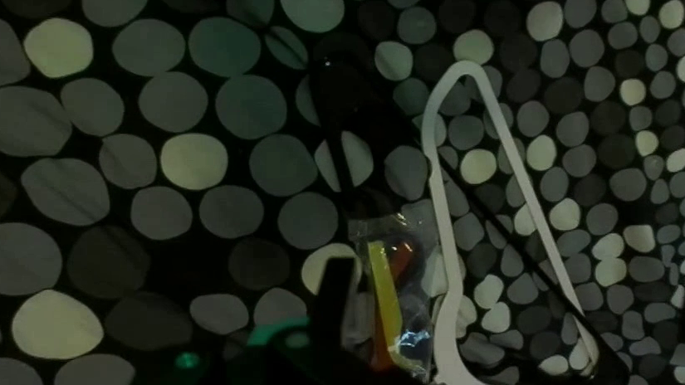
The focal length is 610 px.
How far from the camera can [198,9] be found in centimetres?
41.5

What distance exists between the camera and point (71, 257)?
0.420m

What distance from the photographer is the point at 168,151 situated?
0.418m

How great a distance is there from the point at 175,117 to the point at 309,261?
0.135m

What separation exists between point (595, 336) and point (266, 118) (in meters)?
0.343

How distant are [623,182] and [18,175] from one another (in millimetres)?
452

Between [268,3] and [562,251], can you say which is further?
[562,251]

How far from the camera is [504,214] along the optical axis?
0.482 meters

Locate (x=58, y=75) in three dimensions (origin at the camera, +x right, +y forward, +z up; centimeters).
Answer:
(-18.1, 41.5, 7.5)

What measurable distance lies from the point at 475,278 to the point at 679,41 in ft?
0.845

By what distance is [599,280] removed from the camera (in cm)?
51.8

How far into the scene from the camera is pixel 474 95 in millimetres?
455

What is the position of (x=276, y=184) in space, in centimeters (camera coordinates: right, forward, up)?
(-4.5, 43.0, 0.5)

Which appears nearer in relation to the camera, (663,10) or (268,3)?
(268,3)

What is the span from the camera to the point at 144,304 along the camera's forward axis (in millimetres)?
436

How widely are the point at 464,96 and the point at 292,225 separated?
0.523ft

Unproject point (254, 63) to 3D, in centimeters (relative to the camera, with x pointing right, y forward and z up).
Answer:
(-5.8, 42.0, 8.6)

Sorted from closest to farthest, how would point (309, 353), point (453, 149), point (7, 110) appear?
point (309, 353)
point (7, 110)
point (453, 149)

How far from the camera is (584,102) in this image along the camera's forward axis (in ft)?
1.558

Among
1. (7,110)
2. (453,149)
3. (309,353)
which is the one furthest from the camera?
(453,149)

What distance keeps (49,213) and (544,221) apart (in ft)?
1.194

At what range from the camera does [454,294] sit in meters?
0.481

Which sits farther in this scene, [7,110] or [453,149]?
[453,149]
